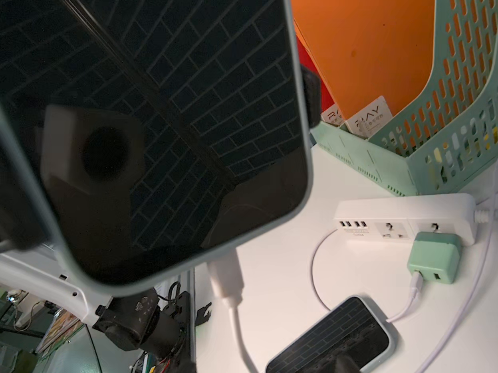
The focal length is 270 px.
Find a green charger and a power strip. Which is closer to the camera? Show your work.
Green charger: pixel (435, 254), depth ≈ 27.7 cm
Power strip: pixel (389, 219), depth ≈ 31.6 cm
Depths: 27.7 < 31.6
Closer: green charger
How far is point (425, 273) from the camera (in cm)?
28.1
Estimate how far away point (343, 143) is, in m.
0.446
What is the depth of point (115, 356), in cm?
55.9
